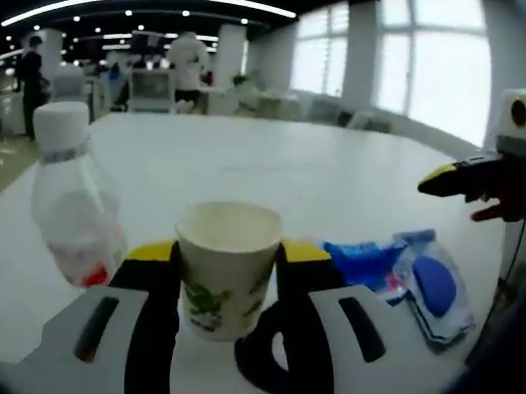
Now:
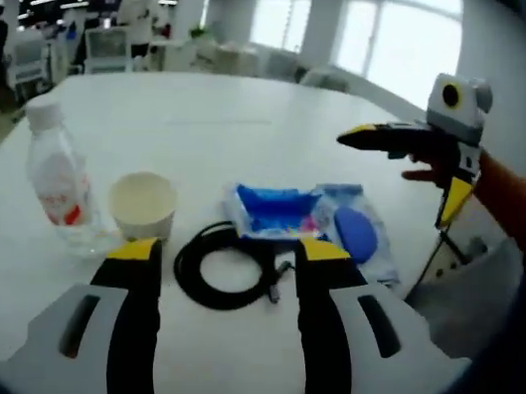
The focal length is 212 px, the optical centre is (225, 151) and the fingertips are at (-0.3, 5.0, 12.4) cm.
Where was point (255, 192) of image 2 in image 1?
[341, 250]
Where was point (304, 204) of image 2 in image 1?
[388, 259]
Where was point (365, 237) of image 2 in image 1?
[445, 286]
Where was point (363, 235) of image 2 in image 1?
[443, 284]
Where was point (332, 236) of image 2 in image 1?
[414, 290]
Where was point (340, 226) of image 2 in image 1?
[420, 278]
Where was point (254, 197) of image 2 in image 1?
[342, 257]
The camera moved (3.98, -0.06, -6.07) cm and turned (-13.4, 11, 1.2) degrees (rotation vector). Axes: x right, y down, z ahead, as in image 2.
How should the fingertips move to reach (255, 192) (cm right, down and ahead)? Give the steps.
In image 1: (341, 250)
Lens distortion: too large to triangulate
Depth by eye: about 25.3 cm
Right of the camera = (x - centre x) * depth / focal length = (255 - 225) * 25.3 / 212 = 3.6 cm
Down from the camera = (y - centre y) * depth / focal length = (192 - 151) * 25.3 / 212 = 4.9 cm
From the fingertips = (right, down, depth) - fingertips = (3.6, 4.9, 25.3) - (-0.3, 5.0, 12.4) = (3.9, -0.1, 12.9) cm
Between the fingers? no
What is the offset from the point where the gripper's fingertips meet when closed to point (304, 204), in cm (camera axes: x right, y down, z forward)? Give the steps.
In image 1: (388, 259)
Lens distortion: too large to triangulate
Depth by eye: about 27.6 cm
Right of the camera: about 11.1 cm
Down from the camera: about 7.4 cm
From the fingertips = (right, down, depth) - fingertips = (11.1, 7.4, 27.6) - (-0.3, 5.0, 12.4) = (11.4, 2.4, 15.2) cm
Between the fingers? no
